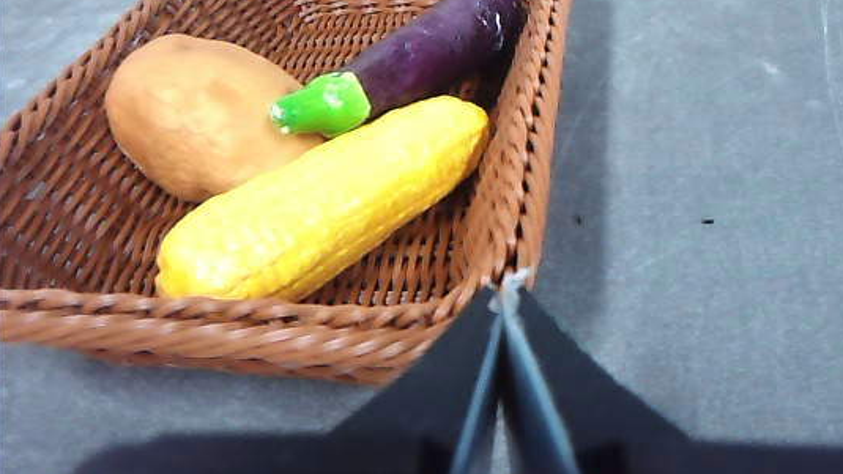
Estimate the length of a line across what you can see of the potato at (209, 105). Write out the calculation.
Physical size ≈ 6.6 cm
Edge pixels: (120, 147), (284, 71)
Size in pixels = √((284 − 120)² + (147 − 71)²) = 181 px
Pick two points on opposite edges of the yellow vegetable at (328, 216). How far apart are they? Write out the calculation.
Physical size ≈ 4.0 cm
Edge pixels: (299, 158), (352, 263)
Size in pixels = √((352 − 299)² + (263 − 158)²) = 118 px
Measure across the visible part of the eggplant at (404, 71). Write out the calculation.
Physical size ≈ 2.8 cm
Edge pixels: (383, 39), (422, 98)
Size in pixels = √((422 − 383)² + (98 − 39)²) = 71 px
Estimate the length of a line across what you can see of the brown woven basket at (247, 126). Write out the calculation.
Physical size ≈ 19.1 cm
Edge pixels: (22, 109), (551, 151)
Size in pixels = √((551 − 22)² + (151 − 109)²) = 531 px
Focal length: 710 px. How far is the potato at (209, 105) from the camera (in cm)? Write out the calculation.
Distance = focal length × physical size ÷ size in pixels = 710 × 6.6 ÷ 181 = 25.9 cm
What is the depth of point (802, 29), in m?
0.39
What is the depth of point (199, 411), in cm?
23.3
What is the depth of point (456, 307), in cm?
17.7
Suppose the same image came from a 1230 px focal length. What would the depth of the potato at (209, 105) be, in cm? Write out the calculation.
Distance = focal length × physical size ÷ size in pixels = 1230 × 6.6 ÷ 181 = 44.9 cm
